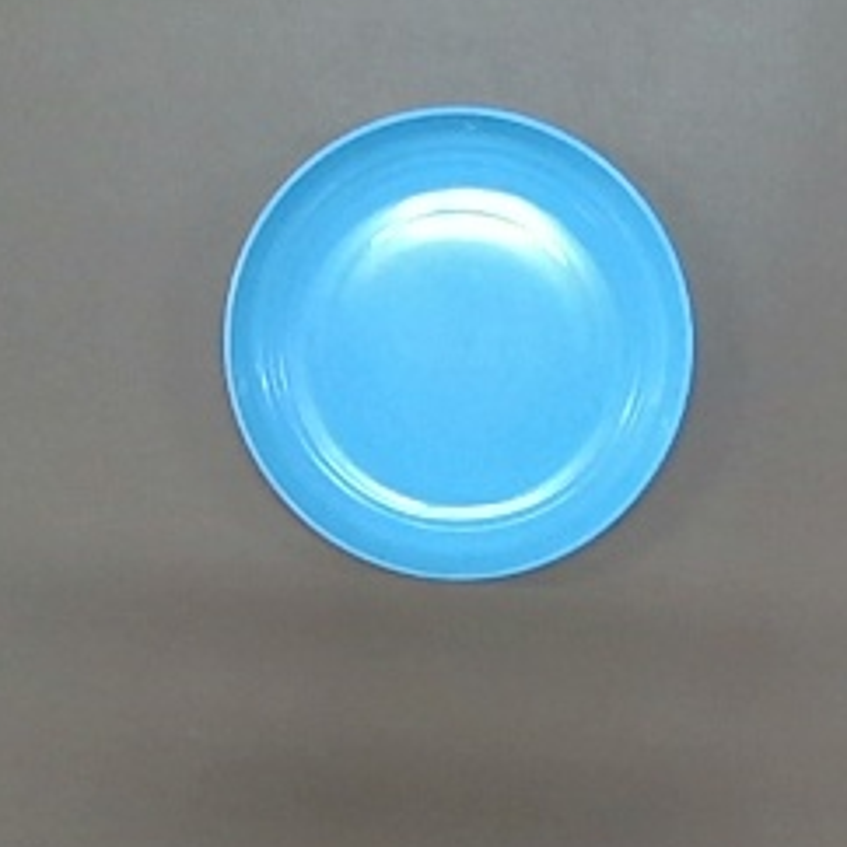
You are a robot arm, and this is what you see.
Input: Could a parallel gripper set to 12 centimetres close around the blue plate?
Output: No.
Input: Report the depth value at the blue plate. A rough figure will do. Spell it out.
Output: Fifty-eight centimetres.
